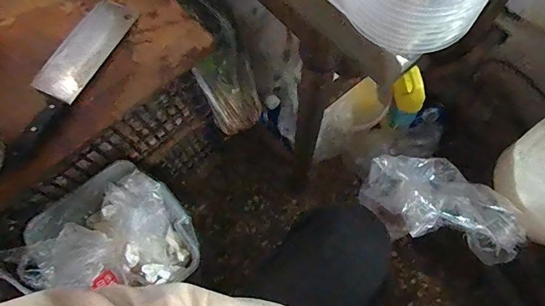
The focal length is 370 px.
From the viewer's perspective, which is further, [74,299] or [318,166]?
[318,166]

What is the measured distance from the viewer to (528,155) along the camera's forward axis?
47.4 centimetres

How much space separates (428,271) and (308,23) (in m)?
0.675

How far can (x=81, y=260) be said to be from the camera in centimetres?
60.0

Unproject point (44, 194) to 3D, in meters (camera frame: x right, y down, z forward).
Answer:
(-0.390, 0.071, 0.663)

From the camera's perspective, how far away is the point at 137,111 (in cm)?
66.1

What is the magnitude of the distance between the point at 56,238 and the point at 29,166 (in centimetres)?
15.4

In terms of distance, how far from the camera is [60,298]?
1.180ft

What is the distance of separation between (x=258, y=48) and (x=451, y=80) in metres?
0.504

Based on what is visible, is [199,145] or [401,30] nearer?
[401,30]

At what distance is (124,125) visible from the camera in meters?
0.655

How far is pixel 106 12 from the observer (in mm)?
624

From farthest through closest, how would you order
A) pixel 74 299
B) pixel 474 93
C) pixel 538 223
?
pixel 474 93, pixel 538 223, pixel 74 299

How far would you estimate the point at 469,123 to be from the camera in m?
0.972

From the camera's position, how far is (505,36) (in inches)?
33.81

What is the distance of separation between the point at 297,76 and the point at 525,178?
574 mm

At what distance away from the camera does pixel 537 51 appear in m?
0.834

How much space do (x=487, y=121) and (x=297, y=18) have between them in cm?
55.6

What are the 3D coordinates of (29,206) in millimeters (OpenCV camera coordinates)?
(-410, 91, 654)

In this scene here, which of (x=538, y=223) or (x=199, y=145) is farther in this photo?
(x=199, y=145)

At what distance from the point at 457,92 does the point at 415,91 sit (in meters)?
0.194

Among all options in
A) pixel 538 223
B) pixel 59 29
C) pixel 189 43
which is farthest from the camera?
pixel 59 29

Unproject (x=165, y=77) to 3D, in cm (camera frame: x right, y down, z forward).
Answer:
(-16.6, -11.8, 59.7)
